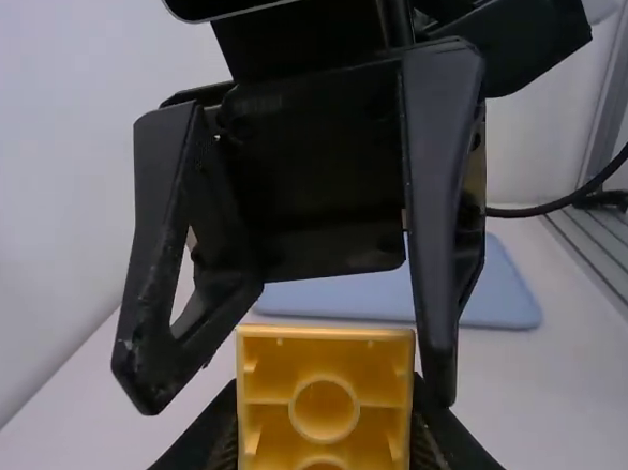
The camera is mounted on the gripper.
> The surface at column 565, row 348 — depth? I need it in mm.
477 millimetres
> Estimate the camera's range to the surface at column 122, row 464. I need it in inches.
14.1 inches
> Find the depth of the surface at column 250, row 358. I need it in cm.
7.6 centimetres
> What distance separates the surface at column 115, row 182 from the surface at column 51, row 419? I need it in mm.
319 millimetres
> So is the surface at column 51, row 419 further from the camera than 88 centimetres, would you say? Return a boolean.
false
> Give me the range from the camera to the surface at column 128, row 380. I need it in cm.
7.1 centimetres
